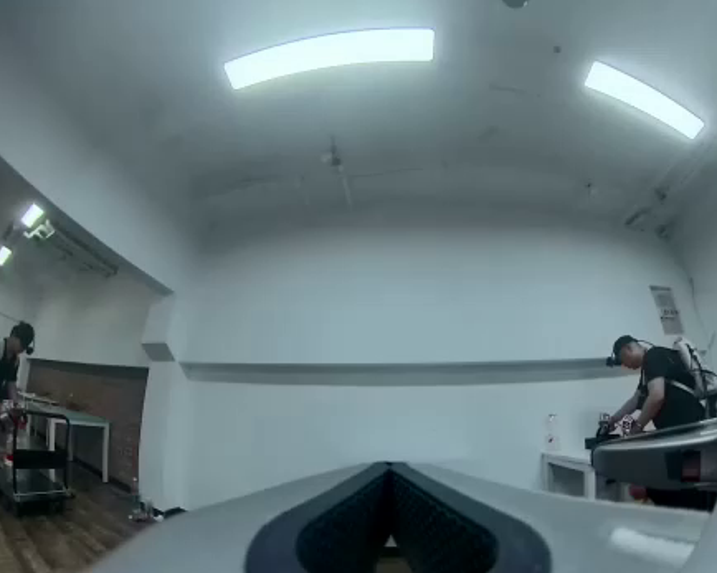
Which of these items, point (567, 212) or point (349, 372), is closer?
point (349, 372)

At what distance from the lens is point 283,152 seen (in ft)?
7.01

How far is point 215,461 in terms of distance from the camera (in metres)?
1.63

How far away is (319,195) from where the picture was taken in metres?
2.32

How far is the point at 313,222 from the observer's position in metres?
2.41

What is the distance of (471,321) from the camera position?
1.68 meters

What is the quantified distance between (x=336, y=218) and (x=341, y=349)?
125.5cm

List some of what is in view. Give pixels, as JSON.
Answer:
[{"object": "cart", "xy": [37, 461]}]

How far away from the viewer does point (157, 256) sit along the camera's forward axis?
1.99 meters

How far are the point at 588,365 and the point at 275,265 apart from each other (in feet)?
9.19

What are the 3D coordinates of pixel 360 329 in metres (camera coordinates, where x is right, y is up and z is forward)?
(0.016, -0.312, 1.799)

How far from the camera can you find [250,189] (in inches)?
90.18

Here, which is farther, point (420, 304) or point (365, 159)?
point (365, 159)

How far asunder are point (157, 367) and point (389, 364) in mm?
2156

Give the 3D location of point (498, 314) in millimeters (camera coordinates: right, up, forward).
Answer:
(1028, -180, 1663)

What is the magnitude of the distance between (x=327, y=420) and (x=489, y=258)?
1.81 metres

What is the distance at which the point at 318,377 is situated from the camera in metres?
1.82

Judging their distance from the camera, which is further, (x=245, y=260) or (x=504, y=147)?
(x=245, y=260)
